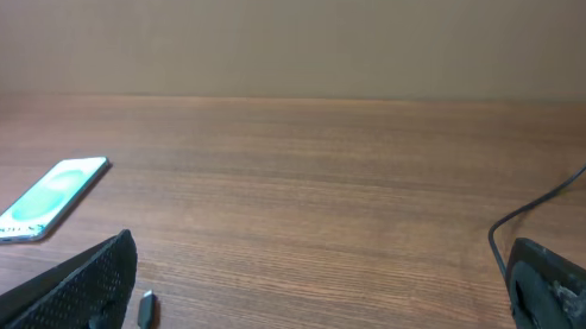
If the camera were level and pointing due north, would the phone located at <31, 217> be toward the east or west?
west
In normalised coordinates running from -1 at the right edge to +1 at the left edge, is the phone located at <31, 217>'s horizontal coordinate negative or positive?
positive
